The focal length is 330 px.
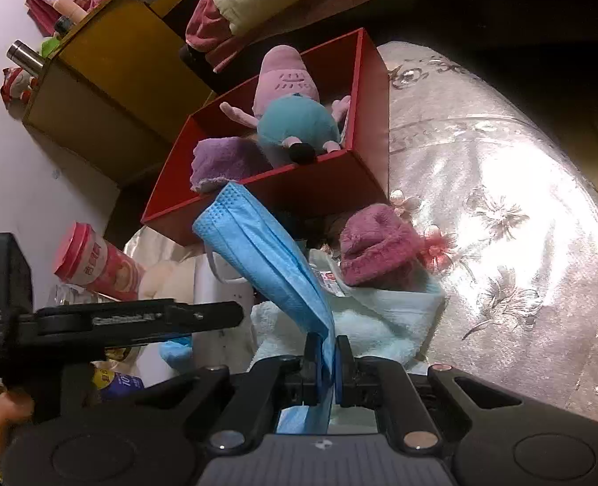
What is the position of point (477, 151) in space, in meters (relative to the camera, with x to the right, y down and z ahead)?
(0.142, -0.076, 0.232)

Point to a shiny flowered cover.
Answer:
(519, 224)

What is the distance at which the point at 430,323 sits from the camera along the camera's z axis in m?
0.191

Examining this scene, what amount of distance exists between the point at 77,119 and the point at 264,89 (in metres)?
0.849

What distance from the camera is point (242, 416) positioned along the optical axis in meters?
0.063

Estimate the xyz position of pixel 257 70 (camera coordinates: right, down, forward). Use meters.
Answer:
(-0.076, -0.304, 0.523)

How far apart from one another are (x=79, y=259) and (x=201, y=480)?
1.226 feet

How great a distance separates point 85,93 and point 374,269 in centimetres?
90.3

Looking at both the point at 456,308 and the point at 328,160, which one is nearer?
the point at 456,308

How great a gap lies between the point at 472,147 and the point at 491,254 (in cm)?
9.7

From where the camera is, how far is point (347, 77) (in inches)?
13.34

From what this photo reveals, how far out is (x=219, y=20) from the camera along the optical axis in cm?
44.8

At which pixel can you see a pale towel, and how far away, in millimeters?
(387,321), 198 millimeters

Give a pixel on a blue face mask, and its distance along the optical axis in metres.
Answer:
(268, 264), 0.137 metres

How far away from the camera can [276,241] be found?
5.54 inches

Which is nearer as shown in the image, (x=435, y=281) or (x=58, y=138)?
(x=435, y=281)

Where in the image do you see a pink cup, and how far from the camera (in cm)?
[95, 264], 34.6 cm

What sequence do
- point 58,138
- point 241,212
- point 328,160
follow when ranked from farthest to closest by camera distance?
1. point 58,138
2. point 328,160
3. point 241,212

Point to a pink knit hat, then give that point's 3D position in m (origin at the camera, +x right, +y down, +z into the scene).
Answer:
[378,246], at (0.047, 0.002, 0.193)

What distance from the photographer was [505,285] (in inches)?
7.14

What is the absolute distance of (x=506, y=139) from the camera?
219mm

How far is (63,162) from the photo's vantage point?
3.171 ft
